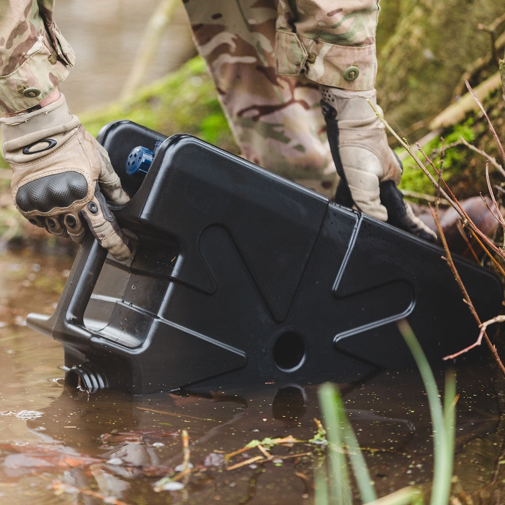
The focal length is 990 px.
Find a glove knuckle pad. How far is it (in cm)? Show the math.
Location: (51, 192)
Edges: (15, 201), (87, 183)
Size in the image = √((87 − 15)² + (201 − 183)²) = 74 px
Physical size ≈ 7.5 cm
Depth = focal length × physical size ÷ size in the image = 990 × 7.5 ÷ 74 = 100.3 cm
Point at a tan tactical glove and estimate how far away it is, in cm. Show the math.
Location: (366, 160)
Edges: (331, 87), (428, 240)
Size in the image = √((428 − 331)² + (240 − 87)²) = 181 px
Physical size ≈ 20.7 cm
Depth = focal length × physical size ÷ size in the image = 990 × 20.7 ÷ 181 = 113.2 cm
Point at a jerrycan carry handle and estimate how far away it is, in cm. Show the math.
Location: (91, 247)
Edges: (58, 338), (135, 126)
Size in the image = √((135 − 58)² + (338 − 126)²) = 226 px
Physical size ≈ 24.1 cm
Depth = focal length × physical size ÷ size in the image = 990 × 24.1 ÷ 226 = 105.6 cm
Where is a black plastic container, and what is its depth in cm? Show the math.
Location: (251, 284)
Edges: (70, 273), (498, 298)
Size in the image = √((498 − 70)² + (298 − 273)²) = 429 px
Physical size ≈ 46.5 cm
Depth = focal length × physical size ÷ size in the image = 990 × 46.5 ÷ 429 = 107.3 cm
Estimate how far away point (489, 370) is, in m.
1.136
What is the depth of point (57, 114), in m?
1.025
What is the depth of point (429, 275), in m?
1.138
